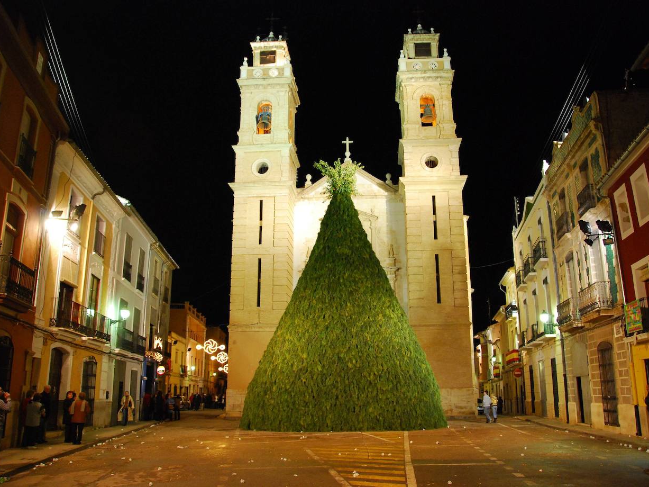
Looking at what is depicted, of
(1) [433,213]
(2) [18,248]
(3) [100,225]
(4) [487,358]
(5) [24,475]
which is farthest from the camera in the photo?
(4) [487,358]

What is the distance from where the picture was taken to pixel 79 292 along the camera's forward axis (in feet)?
66.8

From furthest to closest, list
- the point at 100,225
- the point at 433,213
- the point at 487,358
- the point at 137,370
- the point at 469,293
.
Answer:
the point at 487,358
the point at 469,293
the point at 433,213
the point at 137,370
the point at 100,225

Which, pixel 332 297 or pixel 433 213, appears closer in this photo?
pixel 332 297

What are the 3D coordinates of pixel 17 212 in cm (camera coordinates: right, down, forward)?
(-808, -82, 1541)

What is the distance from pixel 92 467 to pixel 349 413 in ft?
25.6

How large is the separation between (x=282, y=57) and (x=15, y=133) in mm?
25720

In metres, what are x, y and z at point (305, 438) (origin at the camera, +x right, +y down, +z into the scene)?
(-0.52, 5.37, 16.06)

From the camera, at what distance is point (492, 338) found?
55043 mm

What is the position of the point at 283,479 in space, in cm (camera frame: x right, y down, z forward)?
(-67, 390, 961)

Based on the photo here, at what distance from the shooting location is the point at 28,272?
49.9ft

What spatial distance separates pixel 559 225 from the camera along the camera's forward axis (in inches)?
945

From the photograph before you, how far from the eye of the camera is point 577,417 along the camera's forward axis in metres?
23.2

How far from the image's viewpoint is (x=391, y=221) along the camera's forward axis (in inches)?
1402

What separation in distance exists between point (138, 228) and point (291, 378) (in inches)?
550

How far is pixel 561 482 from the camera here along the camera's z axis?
29.7ft

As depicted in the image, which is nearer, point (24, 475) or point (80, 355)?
point (24, 475)

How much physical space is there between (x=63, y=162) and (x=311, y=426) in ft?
37.2

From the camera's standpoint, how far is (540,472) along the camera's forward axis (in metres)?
10.1

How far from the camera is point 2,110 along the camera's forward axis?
14168mm

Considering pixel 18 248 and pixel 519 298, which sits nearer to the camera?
pixel 18 248

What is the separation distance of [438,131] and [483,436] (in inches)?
859

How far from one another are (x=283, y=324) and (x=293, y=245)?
16.9 meters
